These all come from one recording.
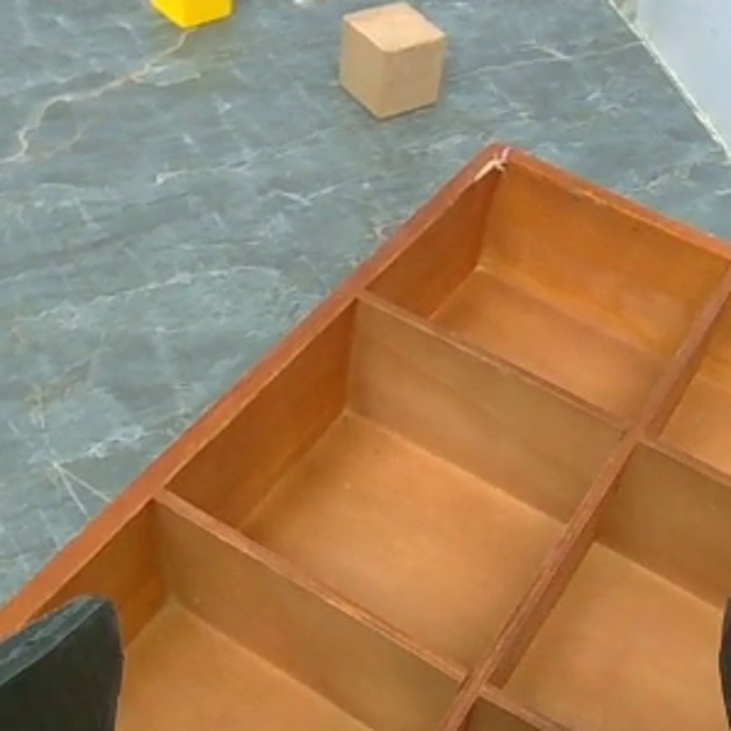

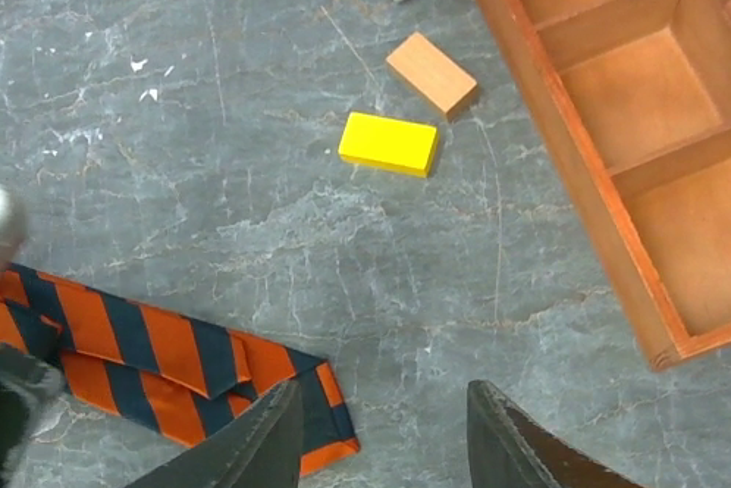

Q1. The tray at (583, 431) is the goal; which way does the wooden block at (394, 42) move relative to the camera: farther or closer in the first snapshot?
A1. closer

